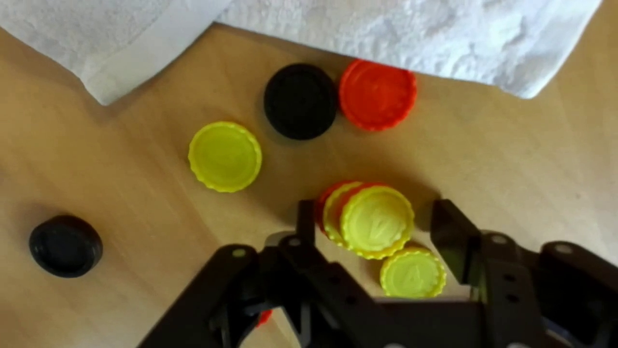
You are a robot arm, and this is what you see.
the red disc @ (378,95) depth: 14.7cm
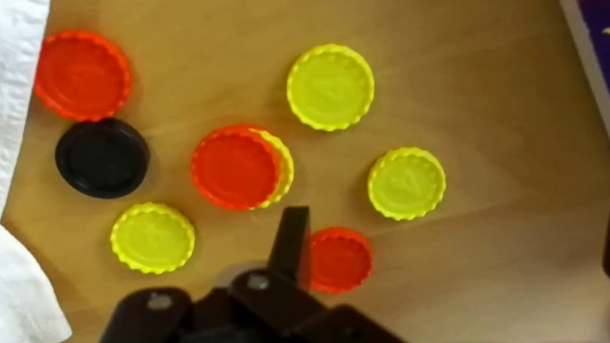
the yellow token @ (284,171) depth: 21.0cm
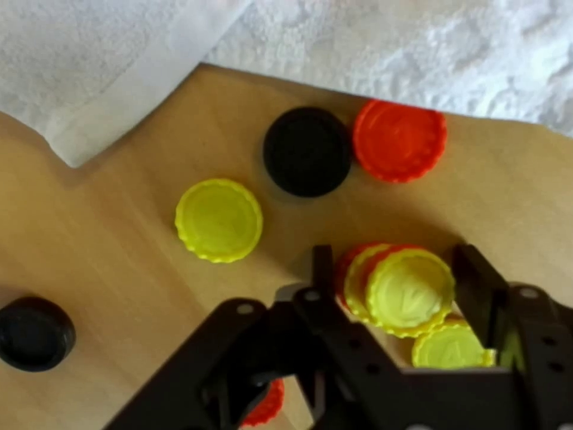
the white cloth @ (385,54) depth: 13.1cm
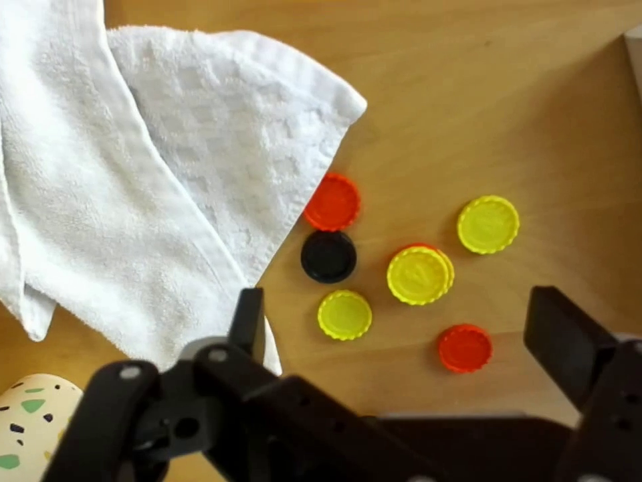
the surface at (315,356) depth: 30.7cm
